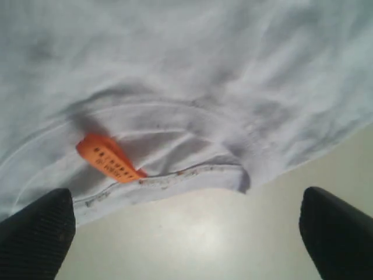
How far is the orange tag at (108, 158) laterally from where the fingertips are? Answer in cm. Approximately 4.6 cm left.
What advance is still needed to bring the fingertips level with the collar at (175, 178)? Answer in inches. It's 3.0 in.
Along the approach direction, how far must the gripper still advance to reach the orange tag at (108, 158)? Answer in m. 0.051 m forward.
